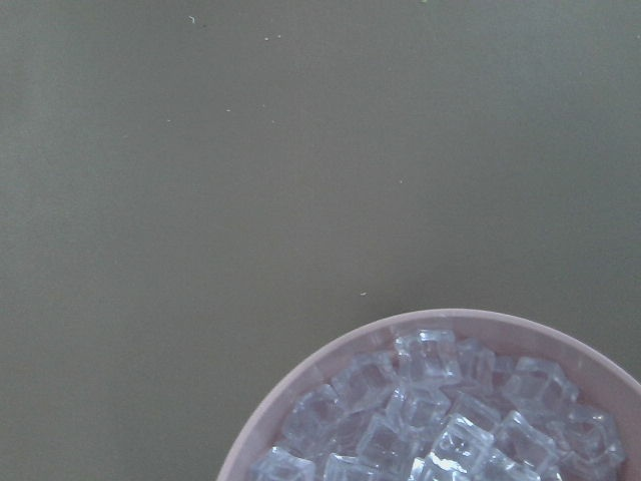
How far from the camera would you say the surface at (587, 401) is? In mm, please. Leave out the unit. 203
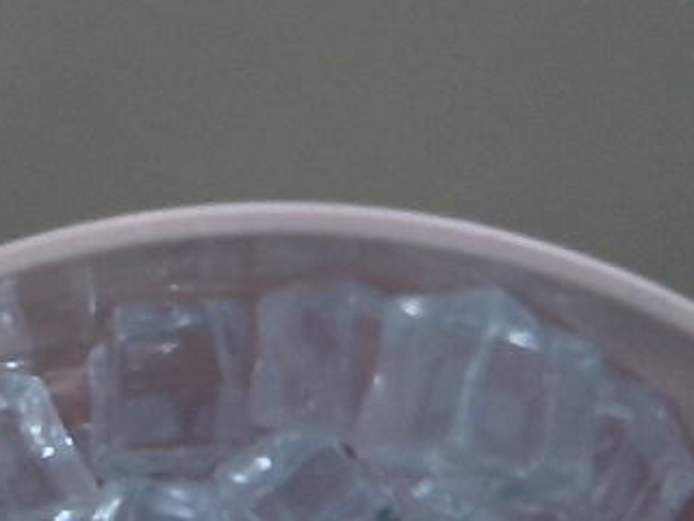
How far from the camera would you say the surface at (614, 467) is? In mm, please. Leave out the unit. 150
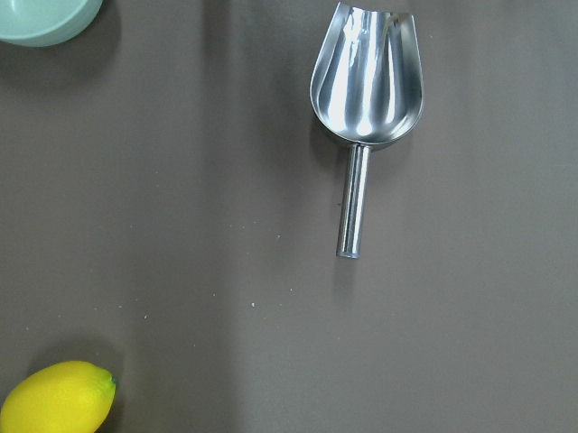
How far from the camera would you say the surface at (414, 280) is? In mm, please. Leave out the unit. 384
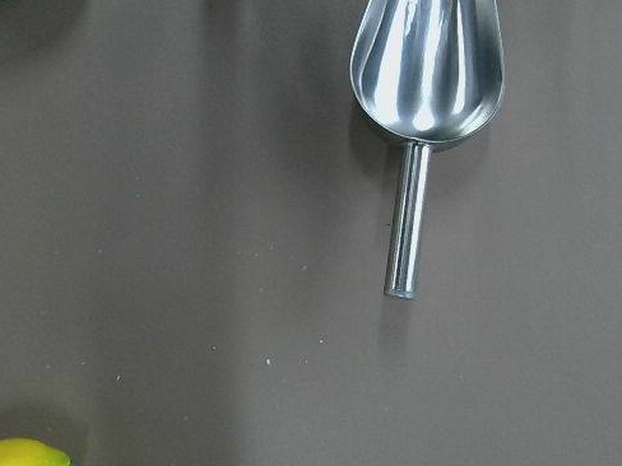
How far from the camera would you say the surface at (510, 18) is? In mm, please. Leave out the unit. 406
